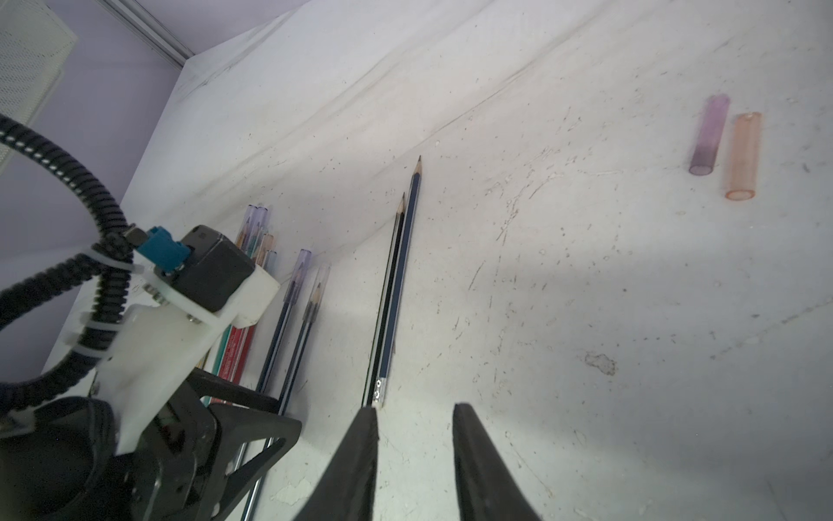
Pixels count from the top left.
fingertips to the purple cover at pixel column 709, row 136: 9 in
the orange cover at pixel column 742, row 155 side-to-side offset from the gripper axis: Right by 7 in
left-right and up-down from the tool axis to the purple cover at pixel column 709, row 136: Right by 7 in, up by 3 in
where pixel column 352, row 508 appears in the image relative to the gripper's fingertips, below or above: Below
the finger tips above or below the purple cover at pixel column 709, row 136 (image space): Below
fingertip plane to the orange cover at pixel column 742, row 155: 4 in
